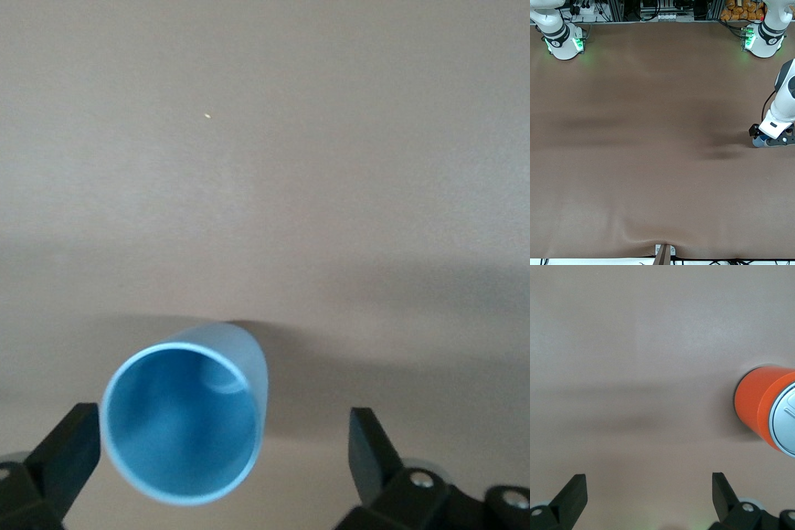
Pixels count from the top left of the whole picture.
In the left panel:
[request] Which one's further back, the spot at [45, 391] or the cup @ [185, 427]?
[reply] The spot at [45, 391], by depth.
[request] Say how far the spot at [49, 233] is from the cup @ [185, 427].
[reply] Around 170 millimetres, point to point.
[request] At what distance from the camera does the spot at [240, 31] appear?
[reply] Close to 283 millimetres.
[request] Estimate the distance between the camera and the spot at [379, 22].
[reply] 275 millimetres, roughly.
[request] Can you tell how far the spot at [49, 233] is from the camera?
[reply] Roughly 307 millimetres from the viewpoint.
